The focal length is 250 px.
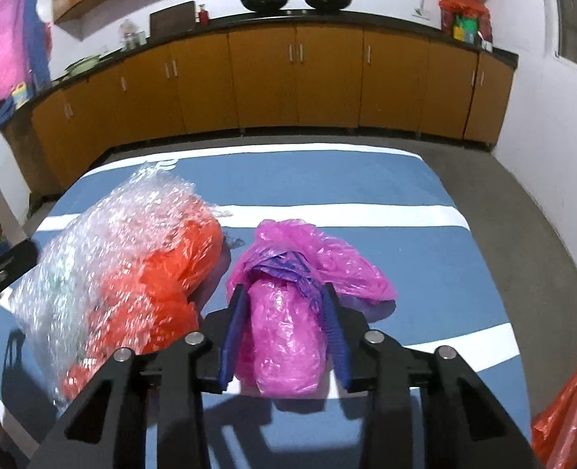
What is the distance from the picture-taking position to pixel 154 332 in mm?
108

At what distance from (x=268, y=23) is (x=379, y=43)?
2.023 feet

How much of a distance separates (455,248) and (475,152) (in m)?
1.763

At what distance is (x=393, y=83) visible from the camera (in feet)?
3.834

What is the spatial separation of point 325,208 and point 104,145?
1.983 meters

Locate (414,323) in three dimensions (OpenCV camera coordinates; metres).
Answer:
(0.083, 0.058, 0.141)

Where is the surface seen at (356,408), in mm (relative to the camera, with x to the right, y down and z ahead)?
(37, 93, 106)

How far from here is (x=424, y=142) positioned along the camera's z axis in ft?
4.572

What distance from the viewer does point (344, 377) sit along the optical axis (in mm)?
68

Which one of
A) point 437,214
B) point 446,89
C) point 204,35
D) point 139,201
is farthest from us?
point 446,89

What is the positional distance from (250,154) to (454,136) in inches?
66.56

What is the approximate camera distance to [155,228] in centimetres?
16.1

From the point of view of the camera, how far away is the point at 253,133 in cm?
151.0

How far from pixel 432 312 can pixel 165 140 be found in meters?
1.865

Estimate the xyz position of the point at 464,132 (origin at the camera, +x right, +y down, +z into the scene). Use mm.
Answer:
(1234, -705, 1304)

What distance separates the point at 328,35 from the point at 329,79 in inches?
10.67

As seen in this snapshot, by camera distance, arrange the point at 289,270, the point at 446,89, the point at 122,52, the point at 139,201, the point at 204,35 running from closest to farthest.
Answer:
the point at 289,270, the point at 139,201, the point at 204,35, the point at 446,89, the point at 122,52

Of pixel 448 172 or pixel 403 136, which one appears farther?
pixel 403 136

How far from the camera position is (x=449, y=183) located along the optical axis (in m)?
1.086

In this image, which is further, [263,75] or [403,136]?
[403,136]

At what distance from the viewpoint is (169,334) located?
4.55 inches

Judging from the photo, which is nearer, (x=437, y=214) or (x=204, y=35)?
(x=437, y=214)

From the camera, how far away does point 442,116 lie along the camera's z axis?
125.5 centimetres
